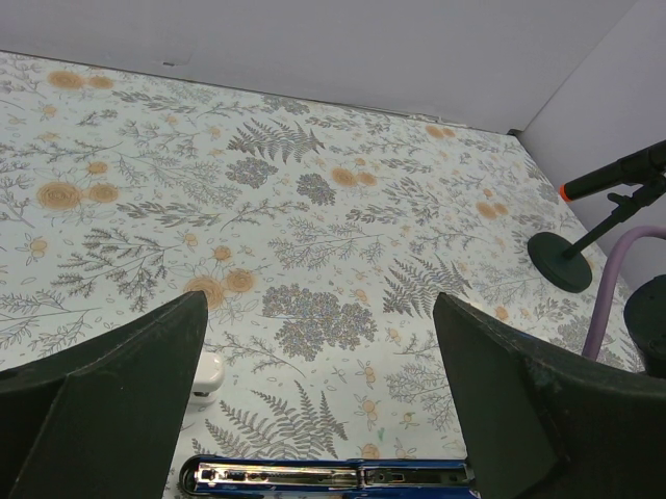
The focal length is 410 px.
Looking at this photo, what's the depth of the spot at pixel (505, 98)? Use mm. About 860 mm
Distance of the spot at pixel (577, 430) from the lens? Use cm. About 6.6 cm
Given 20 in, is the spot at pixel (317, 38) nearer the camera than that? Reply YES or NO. NO
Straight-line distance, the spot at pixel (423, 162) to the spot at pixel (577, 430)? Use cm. About 67.9 cm
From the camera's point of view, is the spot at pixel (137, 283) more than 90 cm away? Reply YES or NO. NO
